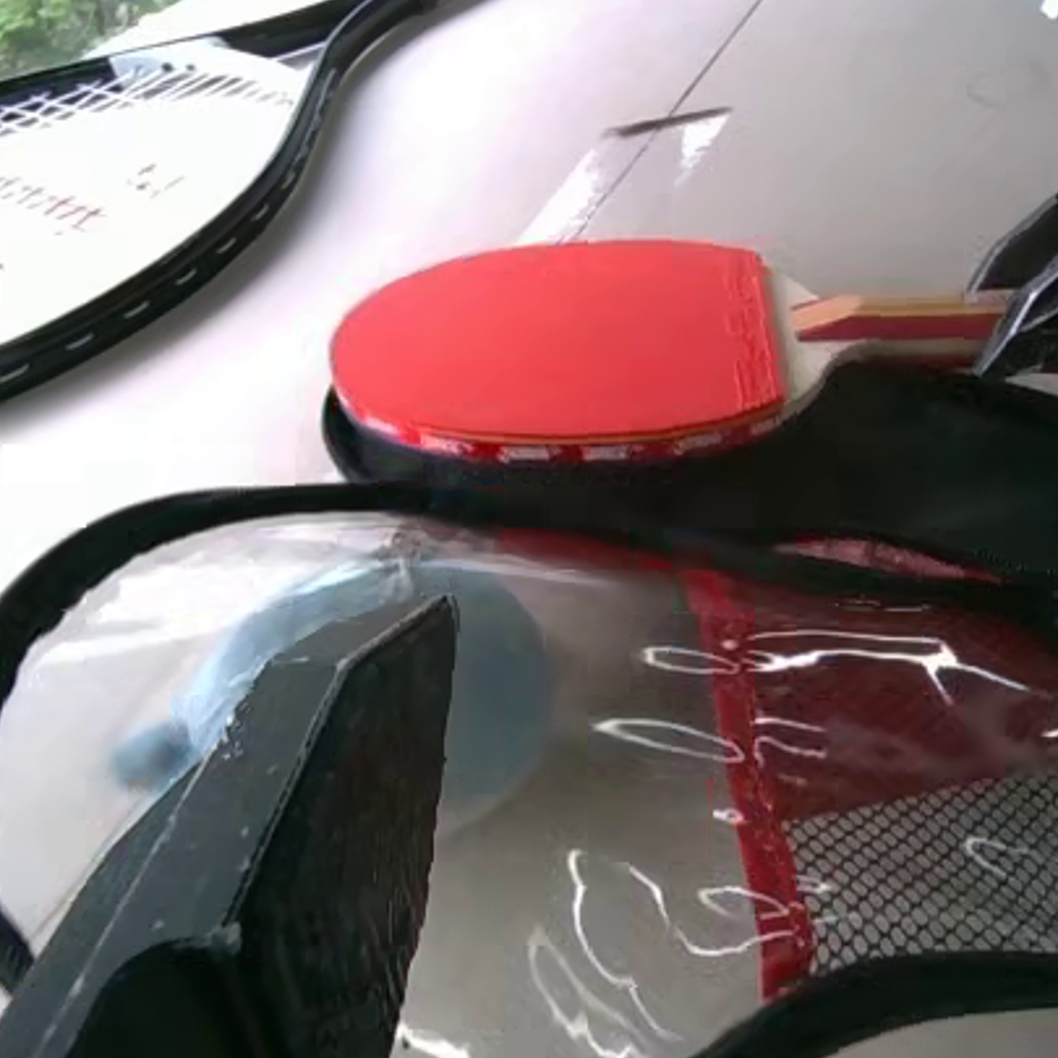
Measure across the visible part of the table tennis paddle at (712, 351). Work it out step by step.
True size ≈ 20.2 cm
Endpoints: (333, 351), (978, 351)
Size in the image = 978 - 333 = 645 px
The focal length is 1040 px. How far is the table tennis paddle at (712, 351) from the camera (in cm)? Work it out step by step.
Distance = focal length · true size / size in the image = 1040 · 20.2 / 645 = 32.6 cm
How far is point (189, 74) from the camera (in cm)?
55.7
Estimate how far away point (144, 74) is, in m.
0.555
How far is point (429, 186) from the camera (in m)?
0.482
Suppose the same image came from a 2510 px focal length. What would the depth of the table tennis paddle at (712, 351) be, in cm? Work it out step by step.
Distance = focal length · true size / size in the image = 2510 · 20.2 / 645 = 78.6 cm
